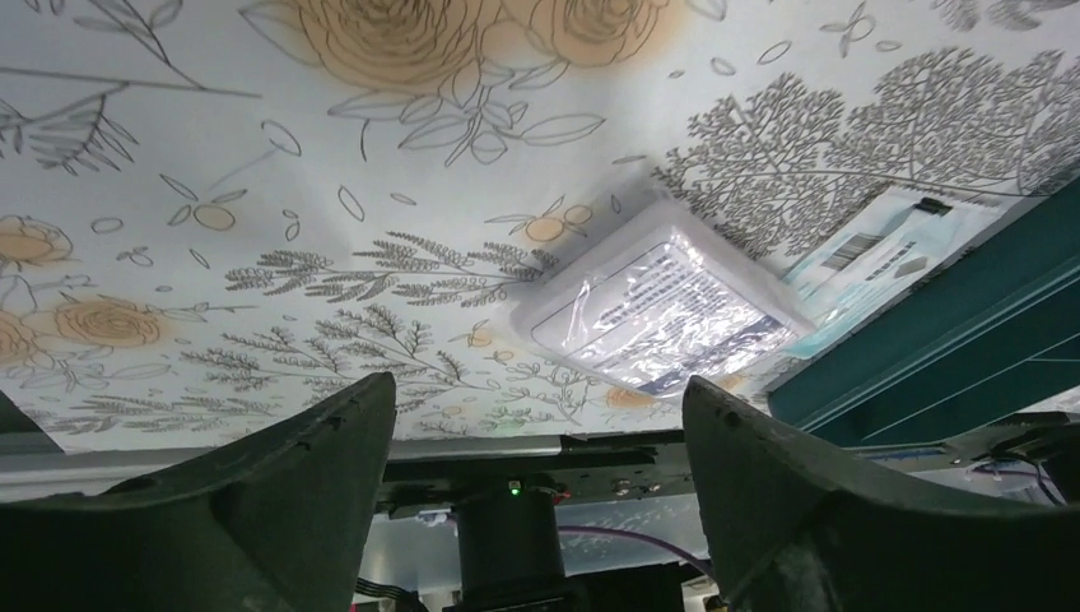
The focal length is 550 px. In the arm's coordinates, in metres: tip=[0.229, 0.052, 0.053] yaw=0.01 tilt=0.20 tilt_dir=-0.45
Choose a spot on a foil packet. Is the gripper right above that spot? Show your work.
Foil packet: pixel (664, 313)
Spot straight below the gripper: (511, 256)
Offset right in the picture ≈ 0.046 m
Offset up in the picture ≈ -0.010 m
Picture right, in the arm's axes = (cos(yaw), sin(yaw)) = (cos(0.01), sin(0.01)) = (1.000, 0.010)
Picture up, in the arm's axes = (-sin(yaw), cos(yaw)) = (-0.010, 1.000)
Move = offset right × picture right + offset up × picture up = 0.046 × (1.000, 0.010) + (-0.010) × (-0.010, 1.000) = (0.046, -0.010) m
Goal = tip + move = (0.229, 0.052) + (0.046, -0.010) = (0.275, 0.042) m
Length of the move = √(0.046² + (-0.010)²) = 0.047 m
Lined up (within 0.02 m)? 0.047 ≥ 0.02, so no
